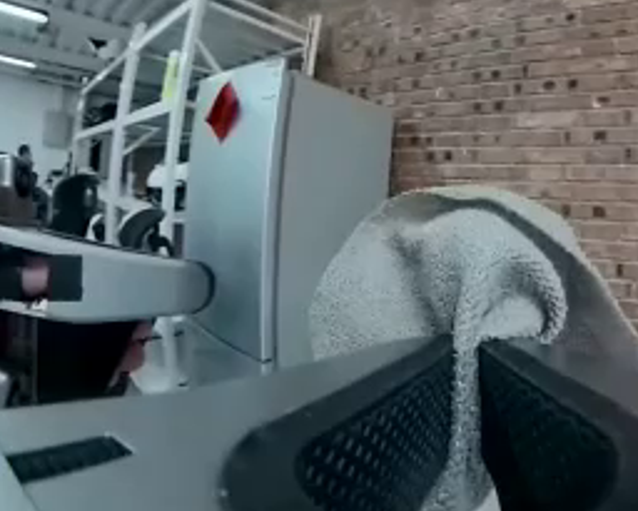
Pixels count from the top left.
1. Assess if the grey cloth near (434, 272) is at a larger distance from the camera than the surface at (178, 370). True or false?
False
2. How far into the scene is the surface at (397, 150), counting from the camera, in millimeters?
Roughly 1434 millimeters
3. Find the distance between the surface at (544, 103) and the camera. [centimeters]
Roughly 96.6 centimeters
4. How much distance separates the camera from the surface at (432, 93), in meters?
Roughly 1.281 meters
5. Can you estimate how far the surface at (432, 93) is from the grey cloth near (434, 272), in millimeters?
Roughly 1361 millimeters
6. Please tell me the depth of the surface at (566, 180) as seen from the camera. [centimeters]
Roughly 95.5 centimeters
